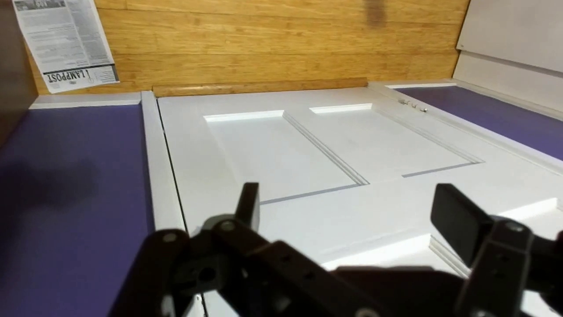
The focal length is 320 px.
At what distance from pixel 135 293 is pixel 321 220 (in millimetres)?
535

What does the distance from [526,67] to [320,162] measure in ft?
3.708

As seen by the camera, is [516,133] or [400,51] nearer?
[516,133]

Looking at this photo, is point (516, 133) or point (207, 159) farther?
point (516, 133)

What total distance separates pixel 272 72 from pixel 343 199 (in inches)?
31.50

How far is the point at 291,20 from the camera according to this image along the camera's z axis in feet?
4.075

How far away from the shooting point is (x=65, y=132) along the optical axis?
86.7cm

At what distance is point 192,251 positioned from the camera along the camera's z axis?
4.35 inches

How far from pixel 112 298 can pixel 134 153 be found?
16.99 inches

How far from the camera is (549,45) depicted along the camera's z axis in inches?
49.47

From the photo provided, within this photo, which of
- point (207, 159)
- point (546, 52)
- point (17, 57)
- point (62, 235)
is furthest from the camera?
point (546, 52)

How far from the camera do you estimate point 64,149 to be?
0.787 m

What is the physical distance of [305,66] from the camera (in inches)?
53.55

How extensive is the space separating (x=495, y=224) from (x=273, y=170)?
26.08 inches

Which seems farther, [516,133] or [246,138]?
[516,133]

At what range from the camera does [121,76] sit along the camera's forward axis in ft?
3.644

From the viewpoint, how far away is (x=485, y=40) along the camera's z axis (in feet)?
4.907

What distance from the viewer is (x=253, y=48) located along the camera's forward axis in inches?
48.83

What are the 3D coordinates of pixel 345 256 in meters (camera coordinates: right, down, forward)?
(0.099, 0.157, 0.520)

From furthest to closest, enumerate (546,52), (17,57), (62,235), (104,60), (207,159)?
(546,52)
(104,60)
(17,57)
(207,159)
(62,235)

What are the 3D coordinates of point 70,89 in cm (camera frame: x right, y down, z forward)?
(-70.6, -23.1, 106.9)

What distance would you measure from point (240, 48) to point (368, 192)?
79.8cm

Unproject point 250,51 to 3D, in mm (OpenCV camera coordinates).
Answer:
(-128, -414, 1241)
